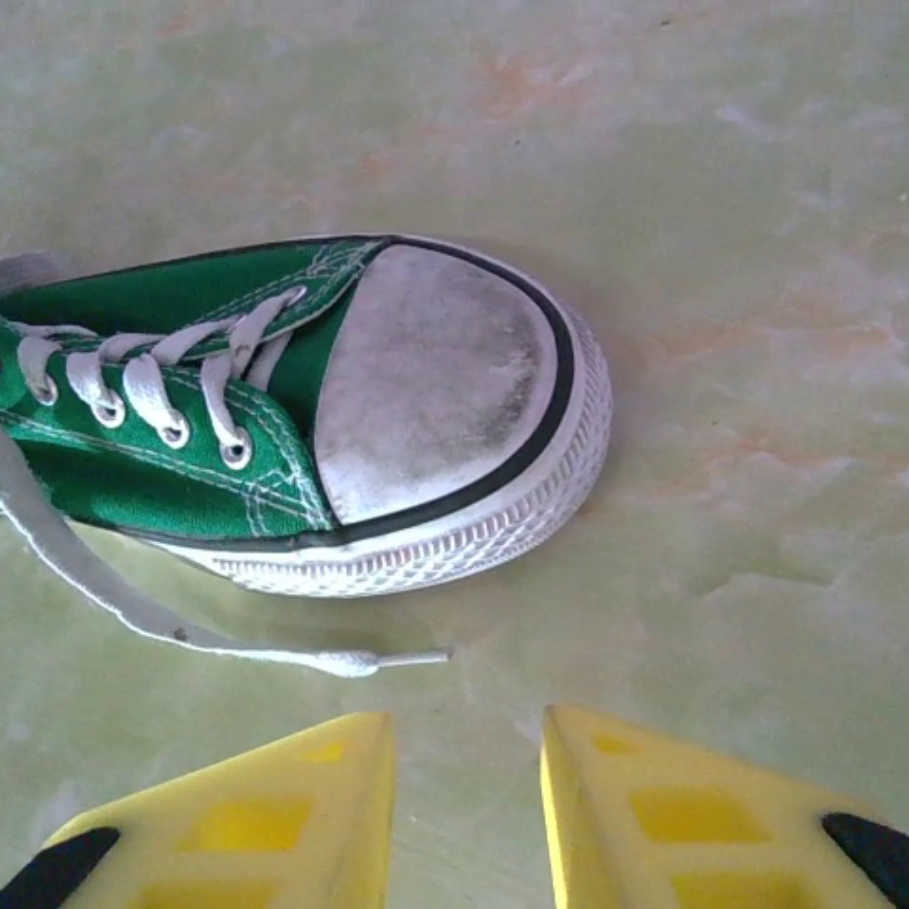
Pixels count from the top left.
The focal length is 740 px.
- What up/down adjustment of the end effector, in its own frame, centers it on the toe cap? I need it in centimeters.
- up: 2.2 centimeters
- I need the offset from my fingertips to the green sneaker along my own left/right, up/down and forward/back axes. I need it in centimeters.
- left: 3.0 centimeters, up: 1.5 centimeters, forward: 7.5 centimeters
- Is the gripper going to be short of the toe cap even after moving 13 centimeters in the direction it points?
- no
